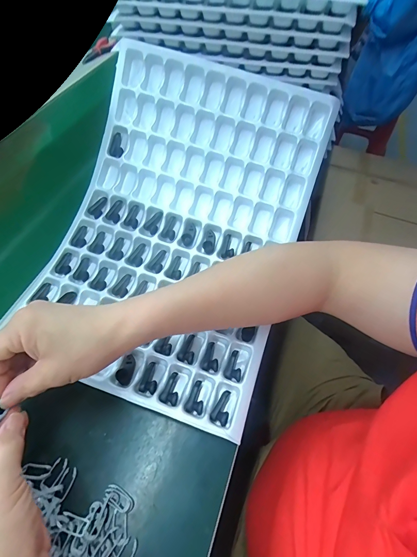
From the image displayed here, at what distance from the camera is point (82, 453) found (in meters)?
0.310

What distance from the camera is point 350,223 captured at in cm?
120.3

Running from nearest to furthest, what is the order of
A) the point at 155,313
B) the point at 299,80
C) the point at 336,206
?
the point at 155,313
the point at 299,80
the point at 336,206

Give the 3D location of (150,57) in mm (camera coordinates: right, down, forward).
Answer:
(-82, -313, 414)

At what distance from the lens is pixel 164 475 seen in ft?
0.998

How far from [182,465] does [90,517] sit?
0.095m

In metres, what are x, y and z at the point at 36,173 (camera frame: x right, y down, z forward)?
(-0.413, -0.251, 0.705)

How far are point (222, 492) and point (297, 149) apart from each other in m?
0.434

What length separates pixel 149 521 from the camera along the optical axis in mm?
285

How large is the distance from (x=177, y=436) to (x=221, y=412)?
5.4 cm

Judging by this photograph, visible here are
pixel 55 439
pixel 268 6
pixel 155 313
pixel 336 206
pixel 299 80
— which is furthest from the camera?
pixel 336 206

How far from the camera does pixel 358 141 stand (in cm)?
184.0

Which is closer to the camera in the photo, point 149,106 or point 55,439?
point 55,439

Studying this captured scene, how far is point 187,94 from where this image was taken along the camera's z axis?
1.394 feet

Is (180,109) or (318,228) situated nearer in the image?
(180,109)

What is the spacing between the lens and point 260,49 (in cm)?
38.8

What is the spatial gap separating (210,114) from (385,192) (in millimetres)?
1002

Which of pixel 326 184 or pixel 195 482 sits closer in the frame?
pixel 195 482

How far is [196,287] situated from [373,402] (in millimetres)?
381

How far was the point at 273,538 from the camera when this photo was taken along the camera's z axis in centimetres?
32.1

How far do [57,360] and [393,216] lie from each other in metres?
1.244

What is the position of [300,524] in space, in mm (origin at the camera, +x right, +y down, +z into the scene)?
(93, 249, 297)

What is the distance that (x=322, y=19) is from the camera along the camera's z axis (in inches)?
13.77
